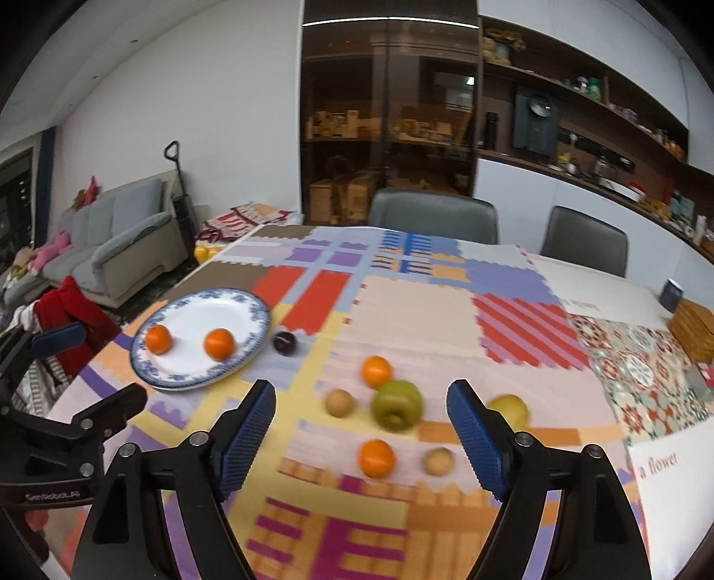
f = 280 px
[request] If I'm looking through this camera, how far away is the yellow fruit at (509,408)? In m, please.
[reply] ~0.209 m
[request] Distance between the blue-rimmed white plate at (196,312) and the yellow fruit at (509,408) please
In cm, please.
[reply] ~43.8 cm
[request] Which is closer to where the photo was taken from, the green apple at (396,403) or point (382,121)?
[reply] the green apple at (396,403)
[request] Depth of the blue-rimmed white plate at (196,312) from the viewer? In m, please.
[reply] ~0.381 m
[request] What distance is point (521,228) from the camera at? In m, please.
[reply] ~1.068 m
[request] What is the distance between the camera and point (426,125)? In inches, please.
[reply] ~45.4 in
